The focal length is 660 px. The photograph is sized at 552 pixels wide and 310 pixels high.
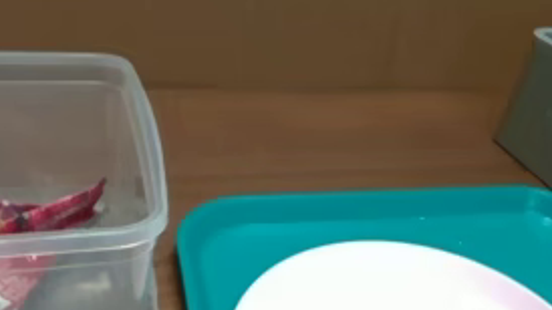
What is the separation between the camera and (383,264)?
1.242 feet

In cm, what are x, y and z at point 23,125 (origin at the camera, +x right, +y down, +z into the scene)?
(-14.7, -1.7, 38.3)

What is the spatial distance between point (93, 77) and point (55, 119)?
0.035m

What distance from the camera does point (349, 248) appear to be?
377mm

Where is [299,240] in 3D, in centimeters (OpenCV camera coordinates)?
(1.5, 5.5, 41.8)

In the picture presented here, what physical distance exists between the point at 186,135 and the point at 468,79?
1.059 feet

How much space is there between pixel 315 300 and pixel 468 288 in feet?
0.298

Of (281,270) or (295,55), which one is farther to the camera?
(295,55)

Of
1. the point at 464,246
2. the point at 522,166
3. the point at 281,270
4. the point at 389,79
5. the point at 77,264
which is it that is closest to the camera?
the point at 77,264

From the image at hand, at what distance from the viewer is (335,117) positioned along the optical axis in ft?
1.977

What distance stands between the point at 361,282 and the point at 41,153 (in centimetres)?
20.5

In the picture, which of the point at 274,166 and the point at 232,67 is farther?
the point at 232,67

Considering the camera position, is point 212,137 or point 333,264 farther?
point 212,137

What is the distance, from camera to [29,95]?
37.6 centimetres

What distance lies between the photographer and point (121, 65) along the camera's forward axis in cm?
37.4

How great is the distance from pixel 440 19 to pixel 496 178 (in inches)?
7.61

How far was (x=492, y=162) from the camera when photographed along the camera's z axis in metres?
0.559

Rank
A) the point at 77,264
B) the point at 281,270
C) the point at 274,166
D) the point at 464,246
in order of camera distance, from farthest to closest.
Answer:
the point at 274,166 → the point at 464,246 → the point at 281,270 → the point at 77,264

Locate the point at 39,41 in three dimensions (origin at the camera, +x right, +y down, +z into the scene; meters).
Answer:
(-0.204, -0.098, 0.572)

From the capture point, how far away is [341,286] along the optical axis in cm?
36.3

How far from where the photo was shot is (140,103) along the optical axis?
0.332 m

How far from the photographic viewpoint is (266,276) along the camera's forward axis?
34.5cm

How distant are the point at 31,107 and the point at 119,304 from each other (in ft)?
0.566
